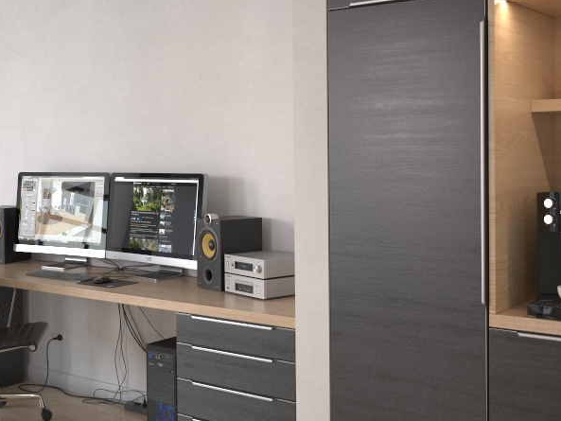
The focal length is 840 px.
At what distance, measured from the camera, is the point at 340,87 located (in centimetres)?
305

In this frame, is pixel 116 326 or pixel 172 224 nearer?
pixel 172 224

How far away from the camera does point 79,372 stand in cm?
487

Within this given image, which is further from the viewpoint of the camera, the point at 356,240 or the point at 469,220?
the point at 356,240

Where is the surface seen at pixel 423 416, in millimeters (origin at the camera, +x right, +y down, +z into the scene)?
(488, 705, 2940)

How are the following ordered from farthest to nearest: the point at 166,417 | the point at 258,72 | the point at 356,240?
1. the point at 258,72
2. the point at 166,417
3. the point at 356,240

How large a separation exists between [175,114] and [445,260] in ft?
6.39

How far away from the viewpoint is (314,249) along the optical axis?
315 cm

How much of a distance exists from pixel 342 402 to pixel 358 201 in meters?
0.74

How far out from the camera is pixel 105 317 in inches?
186

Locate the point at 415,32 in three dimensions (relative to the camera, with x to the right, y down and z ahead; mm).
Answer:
(461, -607, 2861)

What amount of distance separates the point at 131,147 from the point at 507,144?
7.61 ft

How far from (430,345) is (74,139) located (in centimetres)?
268

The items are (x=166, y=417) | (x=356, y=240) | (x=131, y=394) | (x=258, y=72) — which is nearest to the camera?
(x=356, y=240)

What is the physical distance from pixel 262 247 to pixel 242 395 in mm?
861

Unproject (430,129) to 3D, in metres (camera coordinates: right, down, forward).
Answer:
(0.51, -0.28, 2.85)

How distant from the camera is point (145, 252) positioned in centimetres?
428

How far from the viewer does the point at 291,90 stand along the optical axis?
3.89 meters

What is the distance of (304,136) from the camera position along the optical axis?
124 inches

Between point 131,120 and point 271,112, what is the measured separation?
3.07ft

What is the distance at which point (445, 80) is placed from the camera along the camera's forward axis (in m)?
2.81

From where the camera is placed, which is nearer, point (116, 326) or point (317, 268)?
point (317, 268)

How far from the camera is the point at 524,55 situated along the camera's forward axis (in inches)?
115
